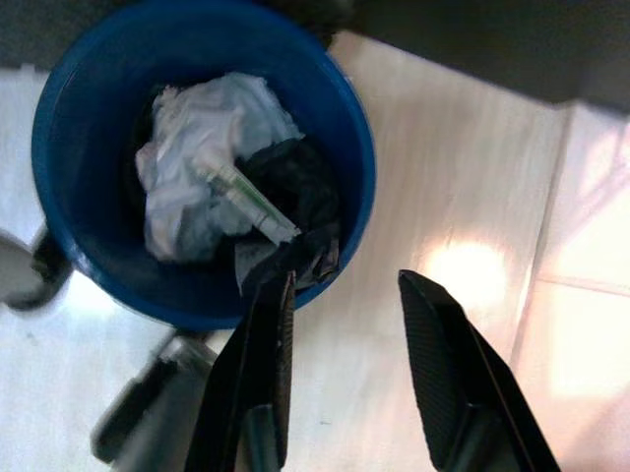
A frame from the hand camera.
Query: I want to know how far the small tube at (246, 198) is from the camera. I need it in metres.
Result: 0.451m.
Query: How far do you reckon the small tube at (246, 198) is from point (263, 64) in metres?
Result: 0.161m.
Query: Point (398, 115) vs point (263, 64): is the first one nearer the camera? Reply YES or NO.
Result: NO.
Query: Between point (612, 397) and point (22, 379), which is nearer the lens?
Result: Point (22, 379).
Query: Work out how far point (111, 106) is from the camera's viewpoint. I need it in metres.
Result: 0.400m.
